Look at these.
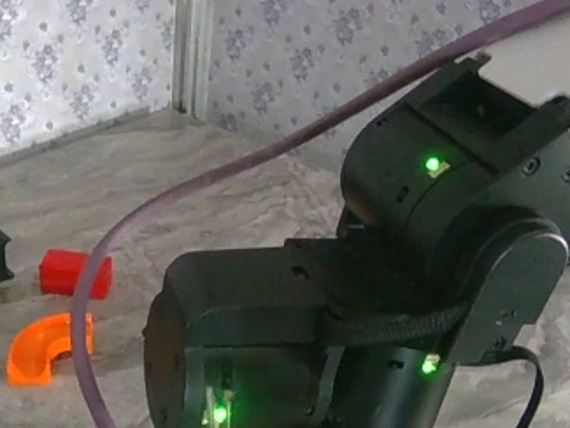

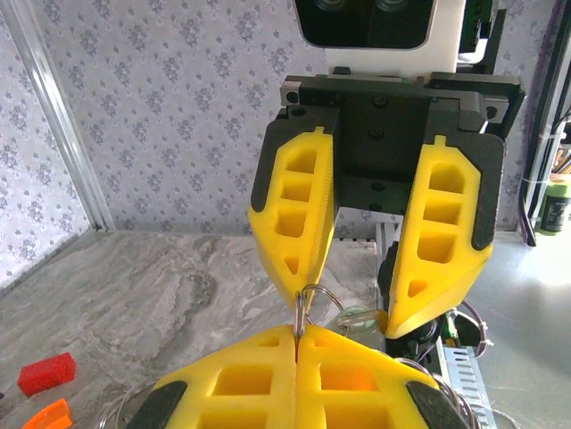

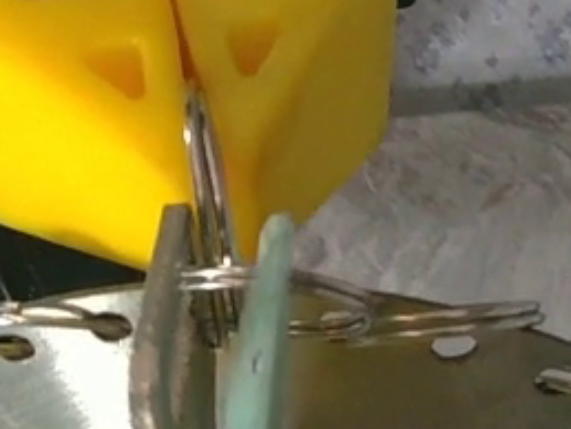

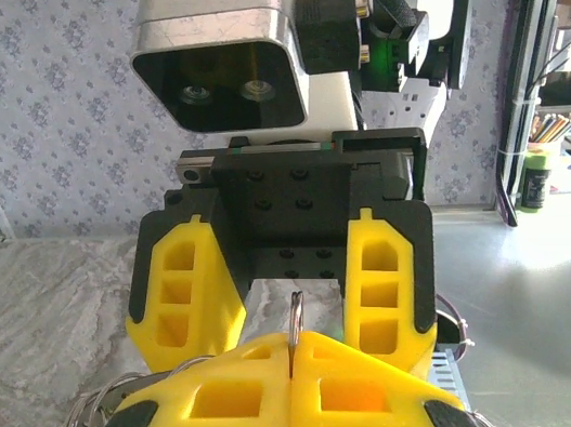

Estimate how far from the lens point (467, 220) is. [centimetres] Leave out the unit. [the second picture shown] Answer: 11.0
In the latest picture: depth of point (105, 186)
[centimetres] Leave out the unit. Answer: 84.4
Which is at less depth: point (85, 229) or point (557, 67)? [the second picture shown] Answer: point (557, 67)
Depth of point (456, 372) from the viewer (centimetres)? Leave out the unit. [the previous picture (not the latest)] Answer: 9.5
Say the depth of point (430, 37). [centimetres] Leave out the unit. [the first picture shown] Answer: 85.4
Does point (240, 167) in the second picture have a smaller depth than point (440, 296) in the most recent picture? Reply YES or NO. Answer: NO
